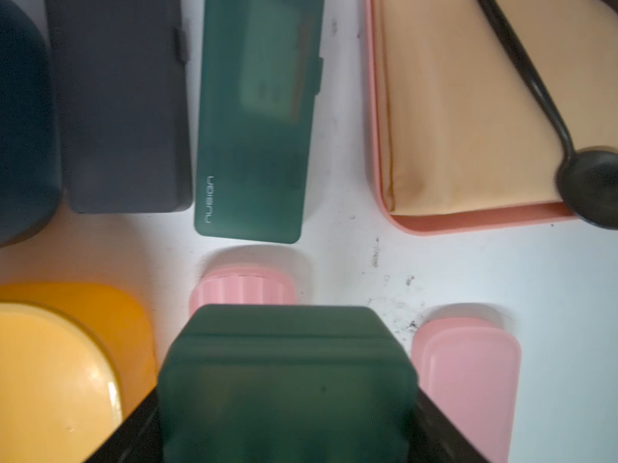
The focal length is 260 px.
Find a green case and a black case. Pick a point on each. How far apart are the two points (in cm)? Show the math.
Green case: at (262, 65), depth: about 15.4 cm
Black case: at (118, 49), depth: about 14.8 cm
Gap across the image: about 8.2 cm
Depth gap = 15.4 - 14.8 = 0.6 cm
Straight-line distance = sqrt(gap across the image^2 + depth gap^2) = sqrt(8.2^2 + 0.6^2) = 8.2 cm
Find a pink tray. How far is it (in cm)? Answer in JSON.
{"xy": [515, 216], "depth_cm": 18.3}
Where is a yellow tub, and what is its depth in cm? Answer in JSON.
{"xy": [33, 364], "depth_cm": 19.0}
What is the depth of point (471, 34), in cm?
16.7
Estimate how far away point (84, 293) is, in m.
0.16
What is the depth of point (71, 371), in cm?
19.1
